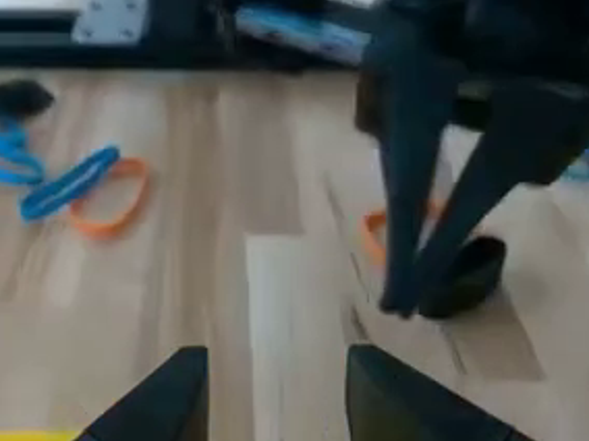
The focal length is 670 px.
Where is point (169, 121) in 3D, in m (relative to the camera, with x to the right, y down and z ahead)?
(-0.088, -0.069, 0.464)

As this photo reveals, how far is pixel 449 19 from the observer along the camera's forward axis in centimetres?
21.3

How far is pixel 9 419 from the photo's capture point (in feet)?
0.869

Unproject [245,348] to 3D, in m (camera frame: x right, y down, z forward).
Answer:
(-0.023, 0.060, 0.308)

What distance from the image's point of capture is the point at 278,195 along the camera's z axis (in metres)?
0.404

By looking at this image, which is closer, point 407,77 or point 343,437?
point 407,77

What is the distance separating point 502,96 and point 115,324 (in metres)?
0.201

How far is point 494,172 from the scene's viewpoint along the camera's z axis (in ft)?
0.679

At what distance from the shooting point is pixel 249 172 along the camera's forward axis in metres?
0.422

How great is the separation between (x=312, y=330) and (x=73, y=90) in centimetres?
28.4

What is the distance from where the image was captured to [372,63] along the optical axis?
21.3 cm

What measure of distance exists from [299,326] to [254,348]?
0.026m

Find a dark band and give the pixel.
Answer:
(465, 274)

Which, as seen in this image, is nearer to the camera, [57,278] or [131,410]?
[131,410]

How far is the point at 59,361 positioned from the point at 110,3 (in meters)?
0.369

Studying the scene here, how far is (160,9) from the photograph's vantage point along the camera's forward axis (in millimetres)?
505

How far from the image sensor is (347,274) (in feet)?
1.158

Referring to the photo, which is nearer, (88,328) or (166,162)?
(88,328)
